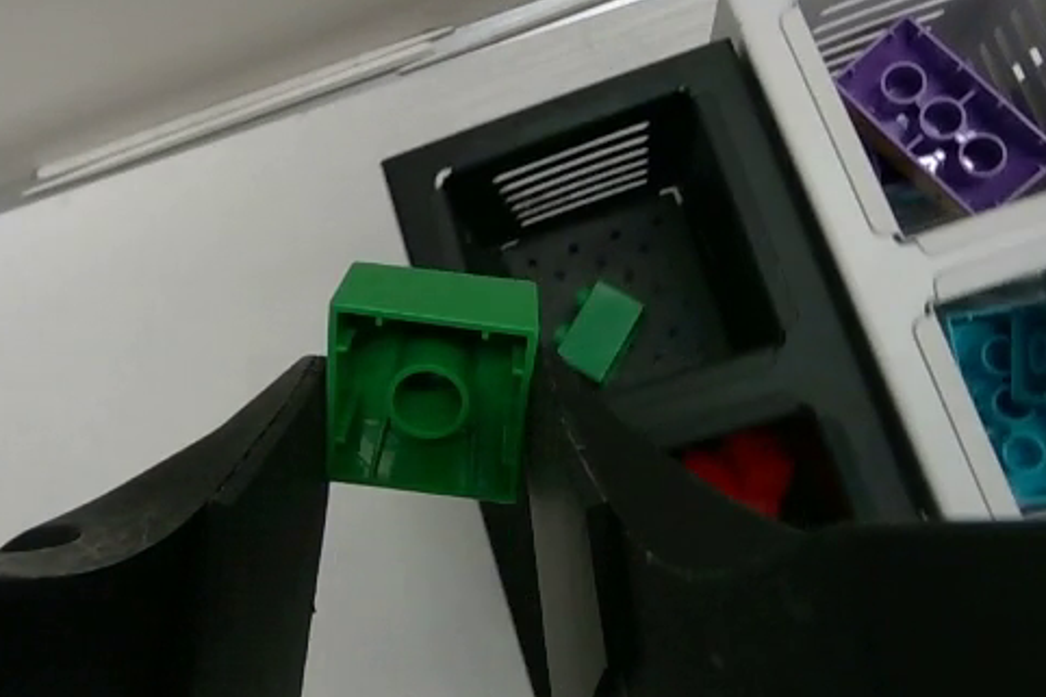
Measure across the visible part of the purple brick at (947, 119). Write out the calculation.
True size: about 3.5 cm
Opposite edges: (904, 170), (982, 80)
Size in pixels = sqrt((982 - 904)^2 + (170 - 80)^2) = 119 px
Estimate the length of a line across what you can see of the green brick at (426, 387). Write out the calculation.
True size: about 3.5 cm
Opposite edges: (414, 489), (440, 273)
Size in pixels = sqrt((440 - 414)^2 + (489 - 273)^2) = 218 px
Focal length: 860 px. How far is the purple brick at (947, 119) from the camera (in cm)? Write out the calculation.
Depth = focal length * true size / size in pixels = 860 * 3.5 / 119 = 25.3 cm
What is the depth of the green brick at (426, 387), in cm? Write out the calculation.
Depth = focal length * true size / size in pixels = 860 * 3.5 / 218 = 13.8 cm
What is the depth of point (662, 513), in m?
0.079
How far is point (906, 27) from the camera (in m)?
0.270
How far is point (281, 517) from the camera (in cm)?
10.0
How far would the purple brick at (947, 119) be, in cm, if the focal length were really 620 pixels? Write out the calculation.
Depth = focal length * true size / size in pixels = 620 * 3.5 / 119 = 18.2 cm
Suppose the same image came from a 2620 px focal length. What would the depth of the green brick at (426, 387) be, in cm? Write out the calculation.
Depth = focal length * true size / size in pixels = 2620 * 3.5 / 218 = 42.1 cm
